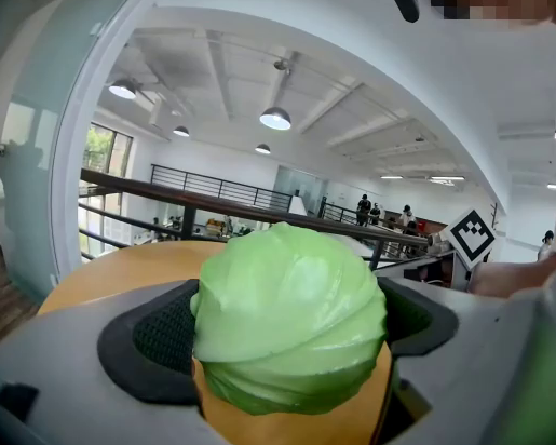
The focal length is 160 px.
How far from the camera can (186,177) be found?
6122 mm

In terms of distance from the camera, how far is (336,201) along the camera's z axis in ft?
23.242

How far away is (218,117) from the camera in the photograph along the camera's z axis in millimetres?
5592

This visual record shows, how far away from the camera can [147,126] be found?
4.140 metres

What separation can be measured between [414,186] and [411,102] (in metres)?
6.452

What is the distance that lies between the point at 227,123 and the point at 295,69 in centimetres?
413.4

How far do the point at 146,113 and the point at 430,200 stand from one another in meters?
10.417

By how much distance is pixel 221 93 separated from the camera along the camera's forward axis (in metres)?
3.776

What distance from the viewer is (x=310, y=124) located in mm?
5136

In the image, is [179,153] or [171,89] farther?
[179,153]

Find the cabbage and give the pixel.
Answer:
(290,320)

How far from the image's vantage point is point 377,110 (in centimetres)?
322.2

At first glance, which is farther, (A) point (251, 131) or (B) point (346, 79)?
(A) point (251, 131)

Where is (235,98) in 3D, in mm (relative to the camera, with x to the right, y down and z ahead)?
(-1456, -4029, 4339)

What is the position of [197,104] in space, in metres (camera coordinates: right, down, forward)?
(-3.122, -4.312, 4.751)

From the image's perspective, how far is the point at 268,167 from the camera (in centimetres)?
667.9

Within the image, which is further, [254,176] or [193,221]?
[254,176]

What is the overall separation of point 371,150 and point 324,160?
214.1 cm
